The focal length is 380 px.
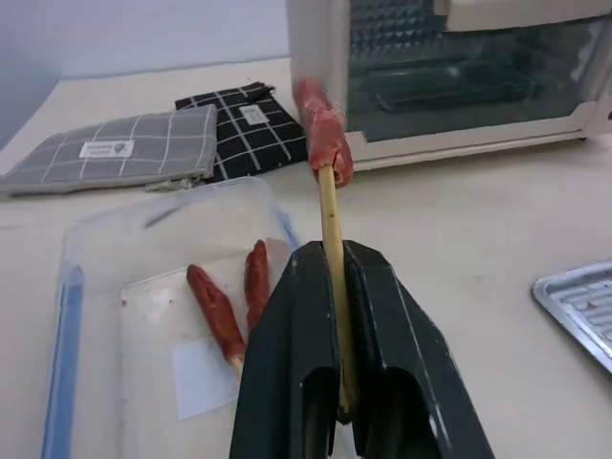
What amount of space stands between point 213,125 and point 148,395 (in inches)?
12.35

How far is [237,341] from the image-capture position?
234 mm

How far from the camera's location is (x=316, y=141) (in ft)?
0.40

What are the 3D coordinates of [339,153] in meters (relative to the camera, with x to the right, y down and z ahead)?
(0.012, -0.024, 0.115)

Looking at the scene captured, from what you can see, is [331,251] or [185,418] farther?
[185,418]

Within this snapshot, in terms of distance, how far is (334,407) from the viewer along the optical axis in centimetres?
6.2

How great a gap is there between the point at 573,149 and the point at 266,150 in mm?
327

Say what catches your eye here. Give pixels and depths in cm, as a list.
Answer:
- reddish sausage [324,142]: 11.8 cm
- wooden skewer [332,240]: 8.9 cm

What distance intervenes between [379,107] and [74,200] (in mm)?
316

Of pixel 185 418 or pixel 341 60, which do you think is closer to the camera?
pixel 185 418

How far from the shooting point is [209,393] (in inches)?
8.81

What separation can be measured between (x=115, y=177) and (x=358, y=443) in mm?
396

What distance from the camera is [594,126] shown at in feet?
1.15

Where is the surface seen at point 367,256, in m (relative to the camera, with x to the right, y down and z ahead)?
(0.015, 0.005, 0.081)

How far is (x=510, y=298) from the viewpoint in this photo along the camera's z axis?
0.814 ft

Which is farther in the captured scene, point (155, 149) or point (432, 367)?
point (155, 149)

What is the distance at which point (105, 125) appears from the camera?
1.523 ft

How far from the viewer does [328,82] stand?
305 mm
